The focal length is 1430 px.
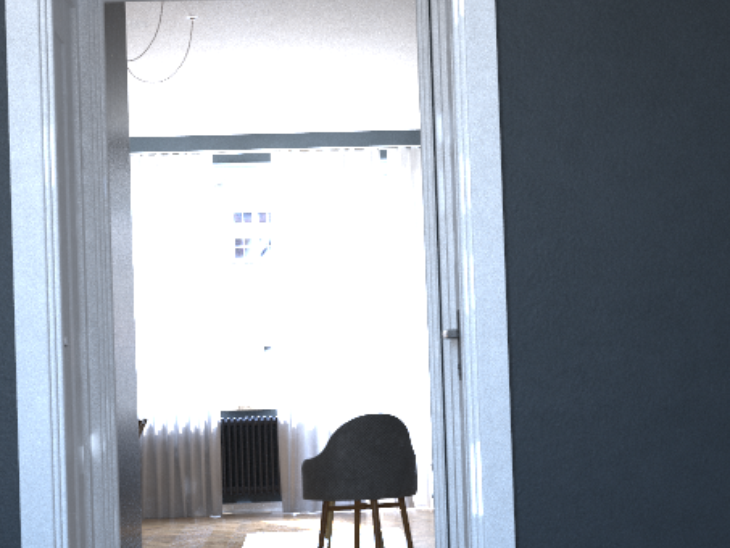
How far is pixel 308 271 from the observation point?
1094cm

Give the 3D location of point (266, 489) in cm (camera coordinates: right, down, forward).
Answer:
(-75, 164, 1085)

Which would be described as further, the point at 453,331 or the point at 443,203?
the point at 443,203

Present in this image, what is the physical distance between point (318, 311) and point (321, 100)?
5.40 ft

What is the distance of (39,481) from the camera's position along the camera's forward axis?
11.0 feet

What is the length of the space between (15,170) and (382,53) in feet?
18.7

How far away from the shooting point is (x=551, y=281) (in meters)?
3.49

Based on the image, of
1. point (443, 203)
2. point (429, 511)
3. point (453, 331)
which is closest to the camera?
point (453, 331)

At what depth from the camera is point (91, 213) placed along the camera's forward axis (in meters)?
4.36

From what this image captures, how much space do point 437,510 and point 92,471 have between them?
1.06 meters

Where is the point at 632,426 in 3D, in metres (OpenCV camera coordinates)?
(0.65, 0.37, 3.46)

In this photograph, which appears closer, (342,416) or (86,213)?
(86,213)

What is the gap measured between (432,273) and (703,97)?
1158 millimetres

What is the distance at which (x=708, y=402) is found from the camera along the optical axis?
3.48m

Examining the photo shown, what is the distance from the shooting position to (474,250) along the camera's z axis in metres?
3.45

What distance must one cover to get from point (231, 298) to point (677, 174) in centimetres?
803

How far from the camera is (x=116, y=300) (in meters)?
5.00

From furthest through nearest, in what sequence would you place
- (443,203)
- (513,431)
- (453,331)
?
1. (443,203)
2. (453,331)
3. (513,431)

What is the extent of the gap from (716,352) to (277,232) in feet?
25.1

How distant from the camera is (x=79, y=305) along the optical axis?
4282 millimetres

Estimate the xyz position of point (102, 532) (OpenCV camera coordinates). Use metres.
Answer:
(-0.79, 0.78, 4.28)

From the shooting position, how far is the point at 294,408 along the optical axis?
1084 cm

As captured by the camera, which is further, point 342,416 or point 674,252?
point 342,416
